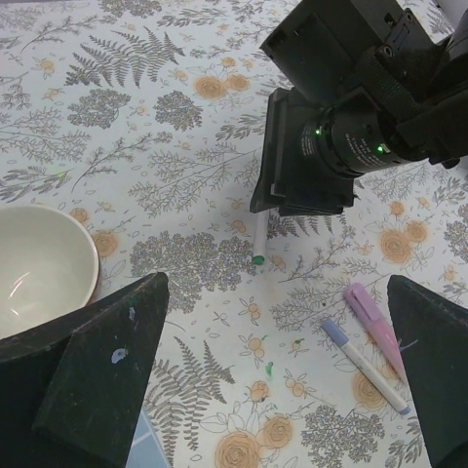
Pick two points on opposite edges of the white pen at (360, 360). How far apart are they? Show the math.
True span ~ 12.3 cm
Edges: (324, 320), (407, 413)
Apparent span = sqrt((407 - 324)**2 + (413 - 320)**2) = 125 px
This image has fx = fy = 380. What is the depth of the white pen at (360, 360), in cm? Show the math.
Distance = focal length * true span / apparent span = 380 * 12.3 / 125 = 37.4 cm
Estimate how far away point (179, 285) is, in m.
0.39
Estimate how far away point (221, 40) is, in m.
0.54
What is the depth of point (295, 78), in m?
0.23
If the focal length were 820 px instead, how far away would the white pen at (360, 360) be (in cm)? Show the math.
Distance = focal length * true span / apparent span = 820 * 12.3 / 125 = 80.7 cm
